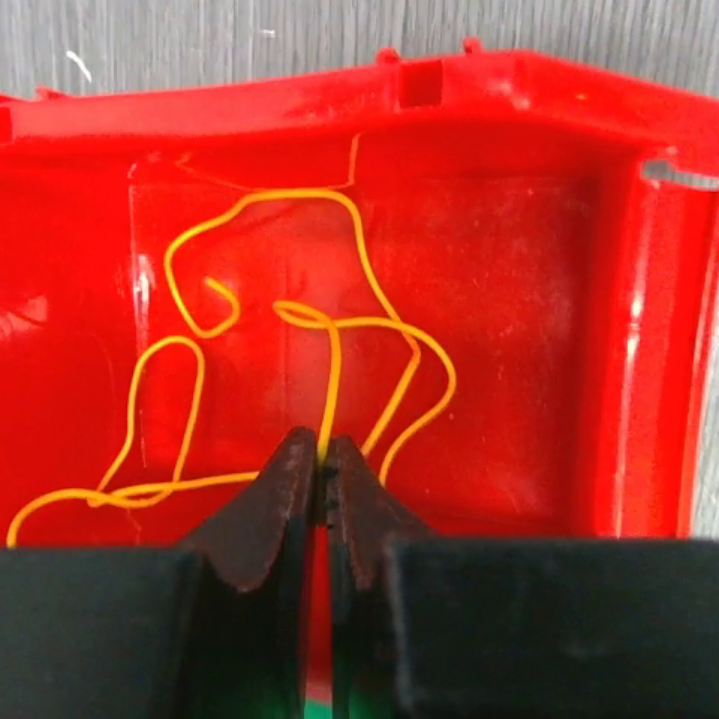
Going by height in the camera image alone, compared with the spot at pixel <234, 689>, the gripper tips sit higher.
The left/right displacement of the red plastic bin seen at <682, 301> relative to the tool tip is 7 centimeters to the right.
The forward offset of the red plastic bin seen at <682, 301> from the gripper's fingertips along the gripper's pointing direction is 1 centimeter.
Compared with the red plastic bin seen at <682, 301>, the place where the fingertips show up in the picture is lower.
